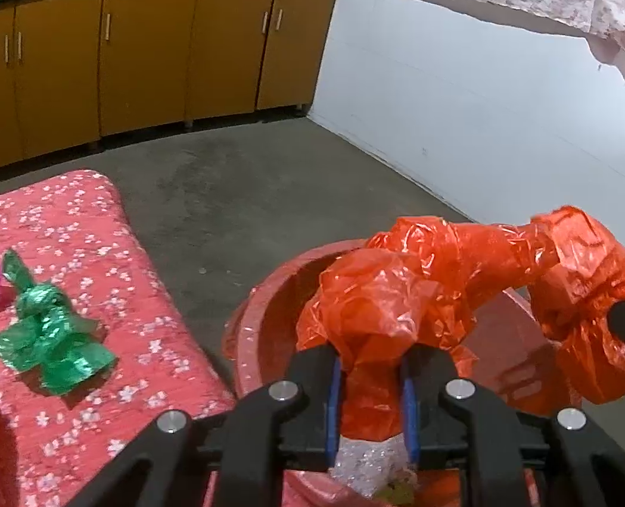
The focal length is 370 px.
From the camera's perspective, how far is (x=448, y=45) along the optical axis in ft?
3.878

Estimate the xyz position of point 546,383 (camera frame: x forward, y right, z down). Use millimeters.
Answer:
(257, 198, 119)

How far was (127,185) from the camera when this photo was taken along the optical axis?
1234 millimetres

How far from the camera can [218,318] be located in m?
0.886

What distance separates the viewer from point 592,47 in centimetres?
75.7

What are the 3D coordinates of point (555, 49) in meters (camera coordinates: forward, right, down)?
(0.865, 0.777, -0.675)

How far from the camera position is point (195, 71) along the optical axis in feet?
4.672

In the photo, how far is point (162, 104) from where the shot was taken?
1430mm

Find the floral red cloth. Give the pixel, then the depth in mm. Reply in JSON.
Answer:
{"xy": [92, 222], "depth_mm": 304}

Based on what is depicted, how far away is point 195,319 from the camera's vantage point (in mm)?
867

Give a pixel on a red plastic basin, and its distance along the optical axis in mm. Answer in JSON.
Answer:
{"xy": [254, 319], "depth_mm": 255}

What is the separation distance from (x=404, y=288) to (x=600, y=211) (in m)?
1.252

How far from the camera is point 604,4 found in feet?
2.062

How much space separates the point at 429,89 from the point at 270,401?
4.963ft

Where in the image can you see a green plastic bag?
(45, 336)

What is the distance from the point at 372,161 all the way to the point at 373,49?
54.5 centimetres

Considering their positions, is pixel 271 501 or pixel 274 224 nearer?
pixel 271 501

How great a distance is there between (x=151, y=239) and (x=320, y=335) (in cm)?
107.1

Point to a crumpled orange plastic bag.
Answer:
(432, 282)

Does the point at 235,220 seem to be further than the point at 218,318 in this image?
Yes

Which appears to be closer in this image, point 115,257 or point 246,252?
point 115,257
